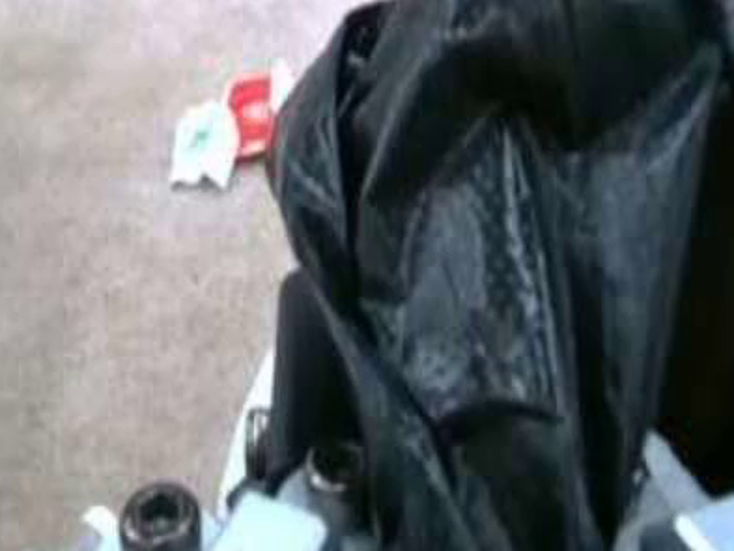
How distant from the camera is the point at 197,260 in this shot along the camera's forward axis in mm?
998

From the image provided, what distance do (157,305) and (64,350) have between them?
10.2 cm

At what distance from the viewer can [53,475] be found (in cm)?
77.4

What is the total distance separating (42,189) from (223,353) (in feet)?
1.121

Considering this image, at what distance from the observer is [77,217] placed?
104.5 centimetres

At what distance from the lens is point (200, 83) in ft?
4.271

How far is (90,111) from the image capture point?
4.039 ft

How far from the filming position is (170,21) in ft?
4.754

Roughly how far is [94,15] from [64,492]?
0.854 metres

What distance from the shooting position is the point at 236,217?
106.0cm

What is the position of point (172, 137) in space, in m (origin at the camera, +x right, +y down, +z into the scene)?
(-0.256, -0.138, 1.192)

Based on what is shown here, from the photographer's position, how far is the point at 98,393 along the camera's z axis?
0.845m

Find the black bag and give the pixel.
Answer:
(538, 197)

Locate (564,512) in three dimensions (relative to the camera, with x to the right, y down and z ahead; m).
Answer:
(0.019, 0.017, 0.090)

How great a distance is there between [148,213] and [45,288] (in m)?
0.153
